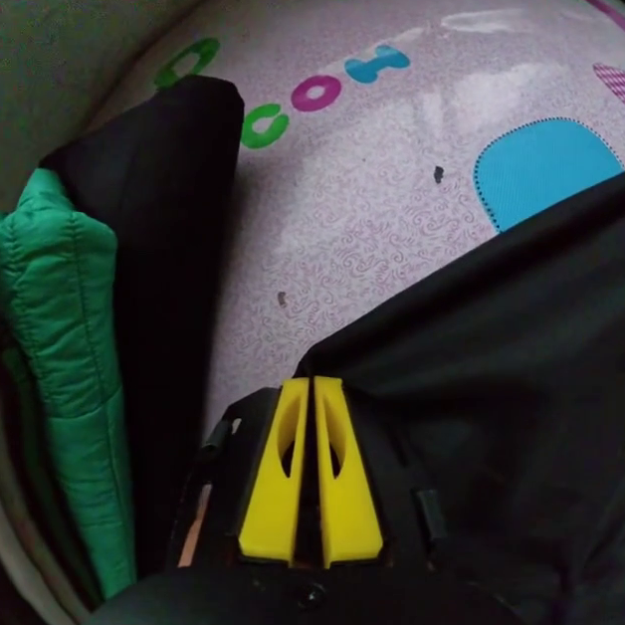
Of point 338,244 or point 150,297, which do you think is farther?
point 338,244

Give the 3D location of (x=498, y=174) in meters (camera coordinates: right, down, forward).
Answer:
(0.095, -0.077, 0.122)

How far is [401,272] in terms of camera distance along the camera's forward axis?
139 mm

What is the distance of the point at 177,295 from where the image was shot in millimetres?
142

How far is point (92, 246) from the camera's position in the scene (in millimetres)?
88

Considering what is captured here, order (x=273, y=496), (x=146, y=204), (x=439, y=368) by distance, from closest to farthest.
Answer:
(x=273, y=496), (x=146, y=204), (x=439, y=368)

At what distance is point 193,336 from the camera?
0.527 feet

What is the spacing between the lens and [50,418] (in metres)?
0.088

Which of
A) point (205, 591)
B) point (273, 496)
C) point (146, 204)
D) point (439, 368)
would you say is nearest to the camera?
point (205, 591)

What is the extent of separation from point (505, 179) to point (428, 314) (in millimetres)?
86

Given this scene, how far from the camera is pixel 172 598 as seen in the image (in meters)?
0.030

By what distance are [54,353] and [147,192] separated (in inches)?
3.30

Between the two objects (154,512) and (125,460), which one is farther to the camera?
(154,512)

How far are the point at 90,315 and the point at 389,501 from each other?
13.0 cm

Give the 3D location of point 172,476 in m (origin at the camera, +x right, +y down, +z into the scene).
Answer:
(-0.103, 0.114, 0.161)

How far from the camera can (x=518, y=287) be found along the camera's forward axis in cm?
12.5

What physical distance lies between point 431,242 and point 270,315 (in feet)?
0.316

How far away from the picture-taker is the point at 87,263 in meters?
0.088

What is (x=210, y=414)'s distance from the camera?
181 mm

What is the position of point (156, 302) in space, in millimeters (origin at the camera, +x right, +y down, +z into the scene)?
(-80, -9, 132)

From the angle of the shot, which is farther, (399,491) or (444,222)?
(444,222)

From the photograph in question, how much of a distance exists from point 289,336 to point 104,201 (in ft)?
0.410

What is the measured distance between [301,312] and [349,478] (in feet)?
0.329
